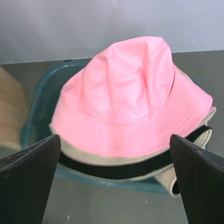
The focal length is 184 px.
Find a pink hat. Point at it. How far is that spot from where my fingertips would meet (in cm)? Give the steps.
Where the fingertips would meet: pixel (114, 138), depth ≈ 14.9 cm
Pink hat: pixel (133, 98), depth ≈ 32.8 cm
Ahead = object depth − fingertip depth = 32.8 − 14.9 = 17.9 cm
Right of the fingertips ≈ 2.9 cm
Down from the fingertips ≈ -4.8 cm
Distance = √(ahead² + right² + down²) = √(17.9² + 2.9² + (-4.8)²) = 18.8 cm
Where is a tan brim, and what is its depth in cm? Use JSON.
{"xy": [80, 155], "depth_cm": 35.3}
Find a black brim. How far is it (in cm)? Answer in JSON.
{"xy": [124, 170], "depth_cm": 32.6}
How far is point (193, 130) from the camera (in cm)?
30.0
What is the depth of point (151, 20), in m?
0.41
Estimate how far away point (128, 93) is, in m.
0.32
